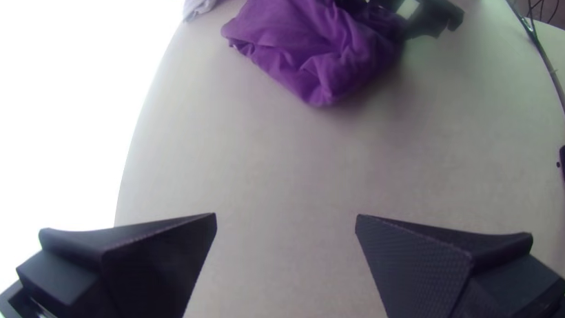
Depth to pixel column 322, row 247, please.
22.3 centimeters
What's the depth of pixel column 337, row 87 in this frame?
23.7 centimeters
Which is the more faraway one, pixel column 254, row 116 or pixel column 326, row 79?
pixel column 254, row 116
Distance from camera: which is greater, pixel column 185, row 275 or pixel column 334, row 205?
pixel column 334, row 205
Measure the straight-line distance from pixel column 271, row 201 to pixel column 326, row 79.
14.5 centimeters
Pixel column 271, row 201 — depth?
26.3 centimeters
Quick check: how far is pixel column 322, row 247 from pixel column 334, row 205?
4.4 centimeters
